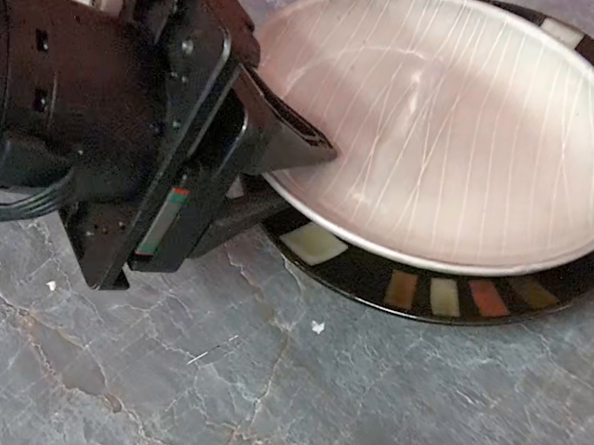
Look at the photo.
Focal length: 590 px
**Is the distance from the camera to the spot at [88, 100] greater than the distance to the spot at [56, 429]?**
No.

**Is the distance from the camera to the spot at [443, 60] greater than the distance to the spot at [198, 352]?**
Yes.

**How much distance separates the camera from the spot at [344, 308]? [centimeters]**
27.7 cm.

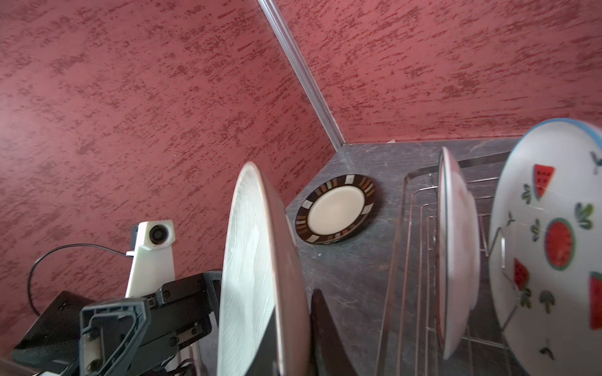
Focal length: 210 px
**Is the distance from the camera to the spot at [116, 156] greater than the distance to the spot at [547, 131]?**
Yes.

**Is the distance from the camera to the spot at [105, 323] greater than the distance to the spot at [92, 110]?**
No.

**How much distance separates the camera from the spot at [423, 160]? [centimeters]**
51.2 cm.

